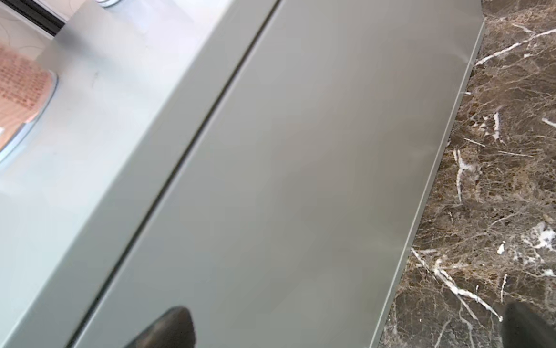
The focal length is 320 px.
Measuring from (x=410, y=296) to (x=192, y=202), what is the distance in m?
0.316

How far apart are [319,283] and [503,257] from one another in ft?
0.746

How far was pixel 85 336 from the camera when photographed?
146 millimetres

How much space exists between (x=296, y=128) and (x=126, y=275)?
10.7 cm

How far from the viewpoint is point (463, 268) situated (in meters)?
0.348

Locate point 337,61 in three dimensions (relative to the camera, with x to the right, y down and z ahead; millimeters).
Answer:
(41, -71, 209)

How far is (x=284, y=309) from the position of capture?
0.235 meters

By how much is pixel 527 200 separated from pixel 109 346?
15.61 inches

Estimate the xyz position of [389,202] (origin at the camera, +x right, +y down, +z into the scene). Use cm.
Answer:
(11.8, 2.8, 32.3)

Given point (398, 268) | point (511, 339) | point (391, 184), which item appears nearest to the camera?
point (511, 339)

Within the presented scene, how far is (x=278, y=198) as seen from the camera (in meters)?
0.201

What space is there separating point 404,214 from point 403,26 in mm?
196

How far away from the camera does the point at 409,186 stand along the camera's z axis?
35.4cm

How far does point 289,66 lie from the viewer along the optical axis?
0.592 ft

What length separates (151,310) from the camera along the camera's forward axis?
0.163 meters

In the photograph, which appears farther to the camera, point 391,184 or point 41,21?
point 41,21

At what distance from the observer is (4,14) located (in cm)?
82.4

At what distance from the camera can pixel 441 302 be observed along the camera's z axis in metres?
0.351

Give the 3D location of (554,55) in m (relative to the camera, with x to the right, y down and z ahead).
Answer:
(0.378, -0.150, 0.358)

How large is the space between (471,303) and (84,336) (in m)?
0.348

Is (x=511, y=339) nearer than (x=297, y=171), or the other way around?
(x=511, y=339)

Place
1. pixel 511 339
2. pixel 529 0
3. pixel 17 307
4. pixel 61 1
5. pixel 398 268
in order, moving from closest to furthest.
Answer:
pixel 511 339 → pixel 17 307 → pixel 398 268 → pixel 529 0 → pixel 61 1

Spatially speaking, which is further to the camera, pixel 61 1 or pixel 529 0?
pixel 61 1
